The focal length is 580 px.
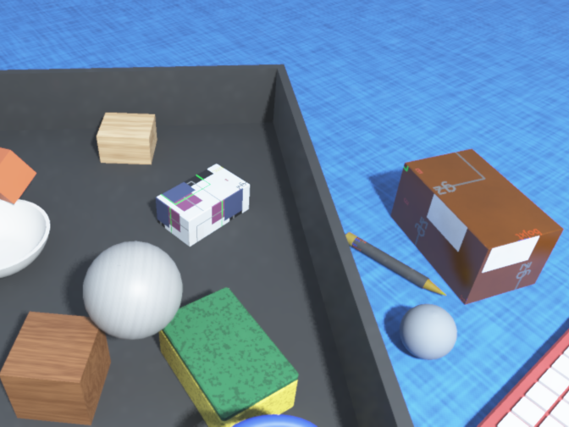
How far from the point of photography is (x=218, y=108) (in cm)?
68.2

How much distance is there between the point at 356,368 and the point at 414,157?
1.096 feet

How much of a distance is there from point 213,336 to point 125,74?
1.159 feet

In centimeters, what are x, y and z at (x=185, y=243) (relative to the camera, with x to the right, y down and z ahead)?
(-9.3, 2.8, 53.6)

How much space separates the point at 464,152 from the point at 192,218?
0.269 m

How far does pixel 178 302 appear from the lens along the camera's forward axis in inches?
15.13

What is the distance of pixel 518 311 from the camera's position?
1.674 feet

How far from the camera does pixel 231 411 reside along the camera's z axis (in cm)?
36.7

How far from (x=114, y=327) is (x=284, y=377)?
0.385 feet

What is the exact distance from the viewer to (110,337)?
0.449m

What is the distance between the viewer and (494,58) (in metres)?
0.894

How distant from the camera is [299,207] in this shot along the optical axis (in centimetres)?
57.7

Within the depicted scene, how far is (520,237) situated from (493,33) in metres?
0.600

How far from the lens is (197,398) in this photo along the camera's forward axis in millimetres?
397

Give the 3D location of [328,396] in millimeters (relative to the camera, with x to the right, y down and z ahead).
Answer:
(32, 134, 427)

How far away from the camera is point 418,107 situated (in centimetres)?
76.7

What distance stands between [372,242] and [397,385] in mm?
220

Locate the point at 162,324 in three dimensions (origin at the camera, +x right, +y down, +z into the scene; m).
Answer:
(-0.081, 0.074, 0.380)
